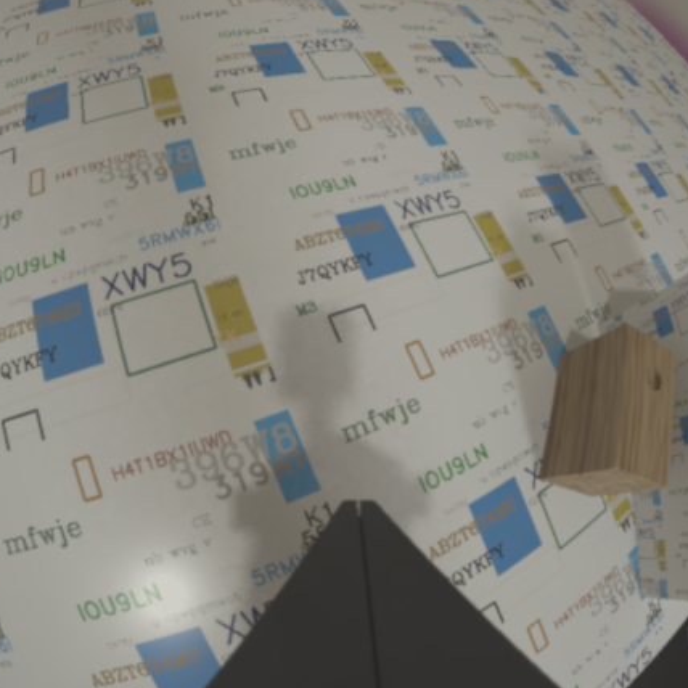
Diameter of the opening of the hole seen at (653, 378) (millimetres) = 14mm
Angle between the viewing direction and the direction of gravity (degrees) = 23°
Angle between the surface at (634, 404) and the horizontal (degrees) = 0°
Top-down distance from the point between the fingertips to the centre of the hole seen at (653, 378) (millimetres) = 181mm
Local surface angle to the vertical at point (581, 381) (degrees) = 0°
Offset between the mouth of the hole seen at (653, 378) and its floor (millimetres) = 4mm
